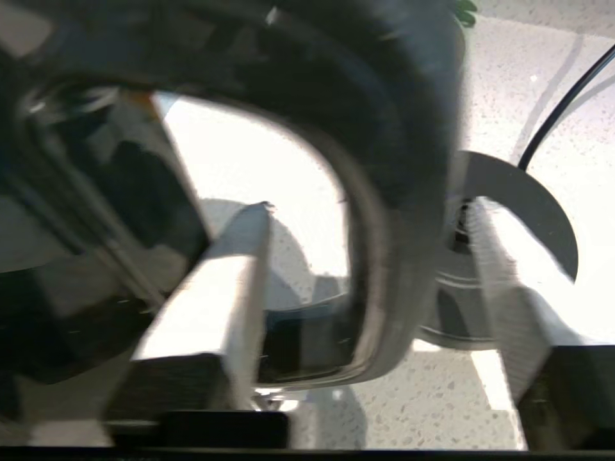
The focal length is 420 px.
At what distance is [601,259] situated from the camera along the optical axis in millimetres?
264

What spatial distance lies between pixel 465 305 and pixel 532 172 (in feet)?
0.488

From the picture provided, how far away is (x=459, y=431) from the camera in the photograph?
209 mm

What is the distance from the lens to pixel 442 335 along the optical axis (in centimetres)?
22.2

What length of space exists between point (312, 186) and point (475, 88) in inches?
7.33

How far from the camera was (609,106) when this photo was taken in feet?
1.146

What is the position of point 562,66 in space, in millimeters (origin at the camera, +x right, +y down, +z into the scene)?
(244, -157, 382)

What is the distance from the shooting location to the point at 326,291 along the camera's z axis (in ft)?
0.861

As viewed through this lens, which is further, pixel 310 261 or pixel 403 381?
pixel 310 261

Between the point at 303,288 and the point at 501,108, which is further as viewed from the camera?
the point at 501,108

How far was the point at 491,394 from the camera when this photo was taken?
218mm

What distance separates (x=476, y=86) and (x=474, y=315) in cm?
23.9

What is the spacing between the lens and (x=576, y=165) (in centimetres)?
31.3

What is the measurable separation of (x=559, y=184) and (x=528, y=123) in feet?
0.227

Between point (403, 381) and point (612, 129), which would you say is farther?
point (612, 129)

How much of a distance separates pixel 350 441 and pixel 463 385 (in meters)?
0.069

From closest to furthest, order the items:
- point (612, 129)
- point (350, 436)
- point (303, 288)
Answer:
1. point (350, 436)
2. point (303, 288)
3. point (612, 129)

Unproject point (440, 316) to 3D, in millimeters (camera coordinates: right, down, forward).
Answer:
(74, 48, 225)

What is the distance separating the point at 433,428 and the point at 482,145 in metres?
0.224

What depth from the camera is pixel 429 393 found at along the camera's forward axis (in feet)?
0.724

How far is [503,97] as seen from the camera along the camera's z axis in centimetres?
36.2

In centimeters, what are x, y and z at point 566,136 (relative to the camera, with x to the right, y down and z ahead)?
(21.6, -7.9, 33.2)

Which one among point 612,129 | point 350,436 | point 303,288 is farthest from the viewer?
point 612,129
